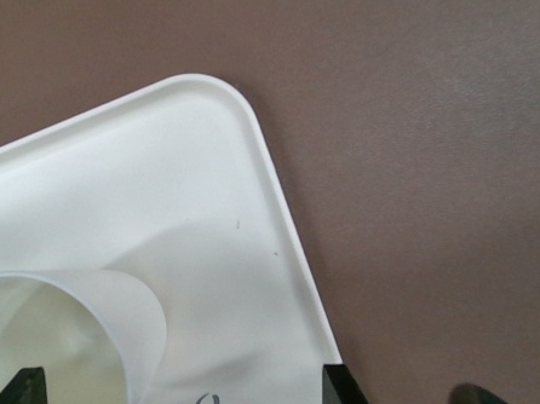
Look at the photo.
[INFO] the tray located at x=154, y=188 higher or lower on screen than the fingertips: higher
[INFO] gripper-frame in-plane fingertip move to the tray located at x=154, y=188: 2 centimetres left, 6 centimetres up
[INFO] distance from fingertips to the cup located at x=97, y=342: 8 centimetres
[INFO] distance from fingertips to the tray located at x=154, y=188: 10 centimetres
